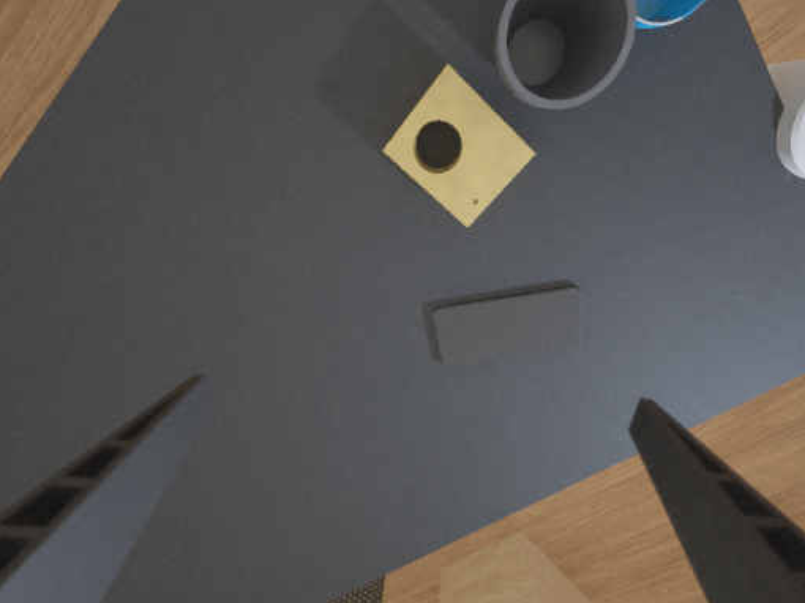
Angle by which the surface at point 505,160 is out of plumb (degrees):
90°
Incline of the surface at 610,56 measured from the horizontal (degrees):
87°
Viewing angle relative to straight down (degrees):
23°
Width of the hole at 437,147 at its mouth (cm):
3.8 cm
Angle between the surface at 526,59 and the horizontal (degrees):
0°
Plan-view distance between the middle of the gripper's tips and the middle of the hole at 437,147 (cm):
3.8 cm
